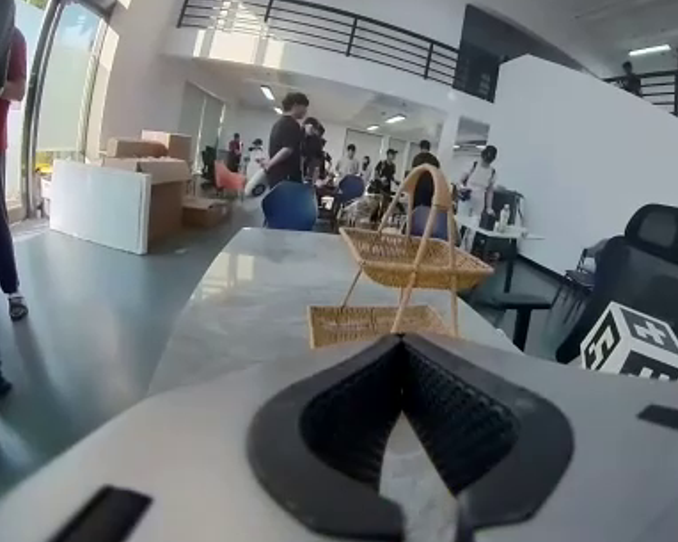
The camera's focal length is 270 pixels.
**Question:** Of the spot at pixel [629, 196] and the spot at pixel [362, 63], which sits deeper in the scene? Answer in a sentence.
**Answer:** Of the spot at pixel [629, 196] and the spot at pixel [362, 63], the more remote from the camera is the spot at pixel [362, 63].

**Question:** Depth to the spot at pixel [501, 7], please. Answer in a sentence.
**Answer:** The spot at pixel [501, 7] has a depth from the camera of 3.11 metres.

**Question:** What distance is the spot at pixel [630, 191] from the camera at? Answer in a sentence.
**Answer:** The distance between the lens and the spot at pixel [630, 191] is 1.88 metres.

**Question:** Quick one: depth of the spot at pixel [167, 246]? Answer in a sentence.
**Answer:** The z-distance from the camera to the spot at pixel [167, 246] is 2.54 metres.

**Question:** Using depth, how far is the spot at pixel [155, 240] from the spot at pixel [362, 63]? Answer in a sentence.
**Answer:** The spot at pixel [155, 240] and the spot at pixel [362, 63] are 3.92 metres apart.

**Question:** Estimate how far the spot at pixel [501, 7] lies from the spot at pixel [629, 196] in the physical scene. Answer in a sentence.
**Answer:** Measured in 3D, the distance from the spot at pixel [629, 196] to the spot at pixel [501, 7] is 4.75 metres.

